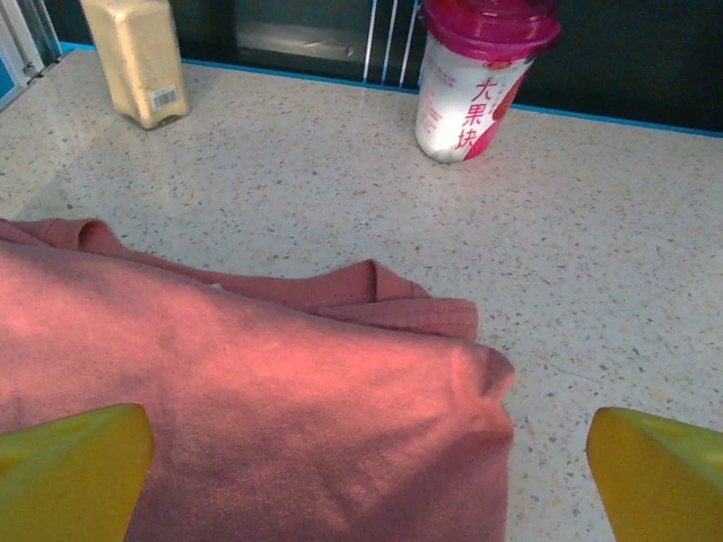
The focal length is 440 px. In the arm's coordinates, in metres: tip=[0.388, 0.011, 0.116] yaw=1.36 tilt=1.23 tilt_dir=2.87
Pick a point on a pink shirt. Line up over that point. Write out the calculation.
Pink shirt: at (250, 395)
Where the gripper would land: (331, 535)
Offset right in the picture ≈ -0.038 m
Offset up in the picture ≈ 0.049 m
Picture right, in the arm's axes = (cos(yaw), sin(yaw)) = (cos(1.36), sin(1.36)) = (0.209, 0.978)
Picture up, in the arm's axes = (-sin(yaw), cos(yaw)) = (-0.978, 0.209)
Move = offset right * picture right + offset up * picture up = -0.038 * (0.209, 0.978) + 0.049 * (-0.978, 0.209) = (-0.056, -0.027) m
Target = tip + move = (0.388, 0.011) + (-0.056, -0.027) = (0.332, -0.016) m
Length of the move = sqrt((-0.056)^2 + (-0.027)^2) = 0.062 m
Lined up already (within 0.02 m)? 0.062 >= 0.02, so no
